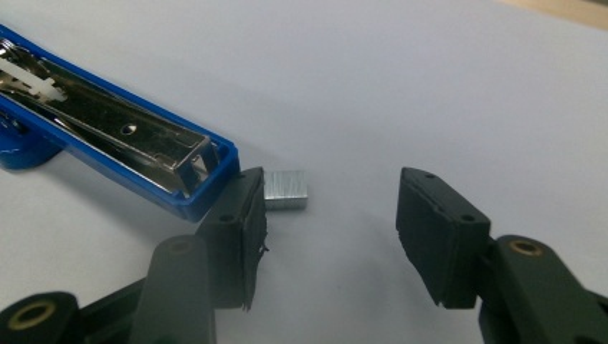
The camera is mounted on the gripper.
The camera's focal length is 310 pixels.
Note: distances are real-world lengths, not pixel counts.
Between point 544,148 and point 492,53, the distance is 0.07 m.
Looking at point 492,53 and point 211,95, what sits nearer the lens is point 211,95.
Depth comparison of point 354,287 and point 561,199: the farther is point 561,199.
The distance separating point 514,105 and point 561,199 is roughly 0.06 m.
